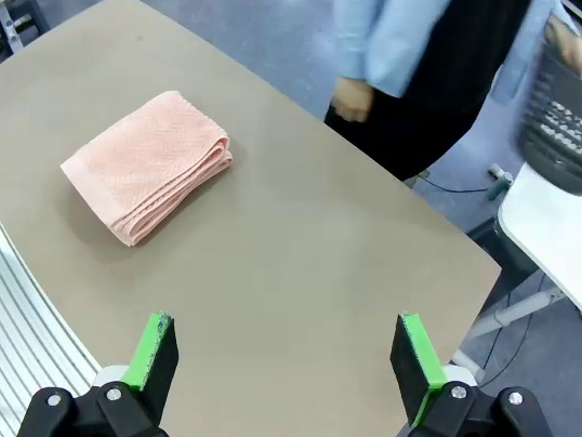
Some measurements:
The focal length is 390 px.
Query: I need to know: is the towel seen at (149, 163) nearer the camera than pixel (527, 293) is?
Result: yes
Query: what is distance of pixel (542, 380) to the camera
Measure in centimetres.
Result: Roughly 139.7 cm.
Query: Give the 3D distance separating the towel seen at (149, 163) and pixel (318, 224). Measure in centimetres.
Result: 30.1 cm or so.
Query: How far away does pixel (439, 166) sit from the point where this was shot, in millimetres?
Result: Pixel (439, 166) sits about 1865 mm away.
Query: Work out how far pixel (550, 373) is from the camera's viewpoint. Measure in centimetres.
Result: It's about 141.0 cm away.
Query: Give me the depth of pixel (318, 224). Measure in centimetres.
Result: About 65.9 cm.
